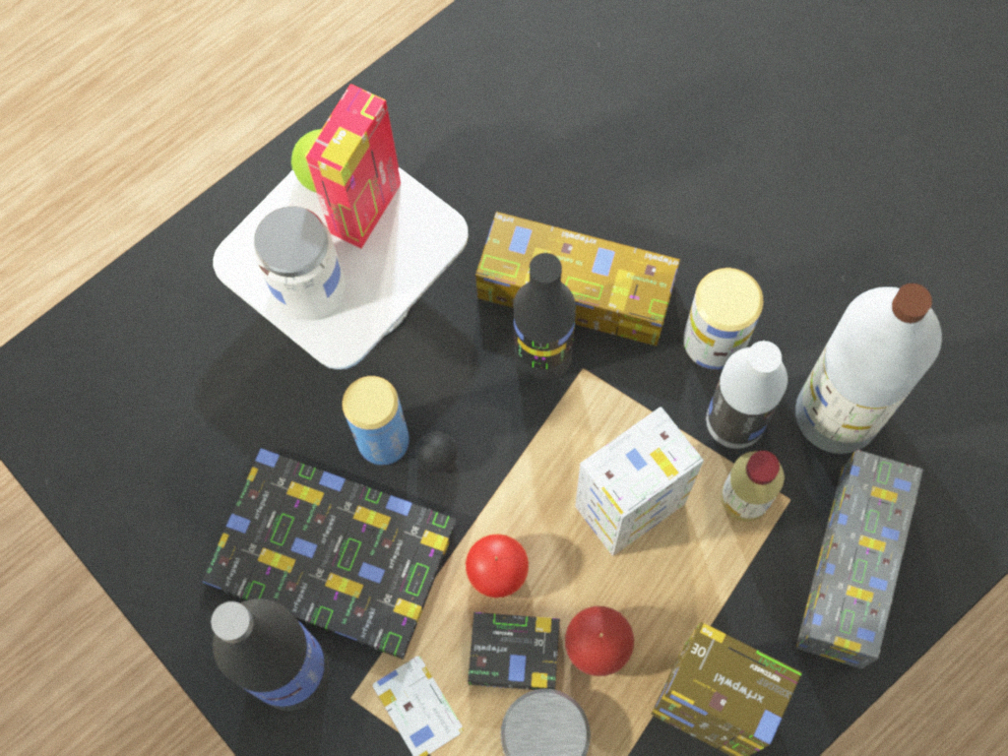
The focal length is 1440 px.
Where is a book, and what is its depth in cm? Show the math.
Location: (331, 552)
Edge pixels: (231, 514), (430, 589)
Size in the image = sqrt((430 - 231)**2 + (589 - 514)**2) = 213 px
True size ~ 21.6 cm
Distance = focal length * true size / size in the image = 1440 * 21.6 / 213 = 146.0 cm
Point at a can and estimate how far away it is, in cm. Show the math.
Location: (722, 317)
Edge pixels: (692, 306), (752, 331)
Size in the image = sqrt((752 - 692)**2 + (331 - 306)**2) = 65 px
True size ~ 6.3 cm
Distance = focal length * true size / size in the image = 1440 * 6.3 / 65 = 139.6 cm
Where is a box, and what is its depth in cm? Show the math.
Location: (514, 652)
Edge pixels: (471, 648), (556, 655)
Size in the image = sqrt((556 - 471)**2 + (655 - 648)**2) = 85 px
True size ~ 8.3 cm
Distance = focal length * true size / size in the image = 1440 * 8.3 / 85 = 140.6 cm
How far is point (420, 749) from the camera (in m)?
1.39
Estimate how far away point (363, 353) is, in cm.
140.4
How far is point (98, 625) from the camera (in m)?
2.20
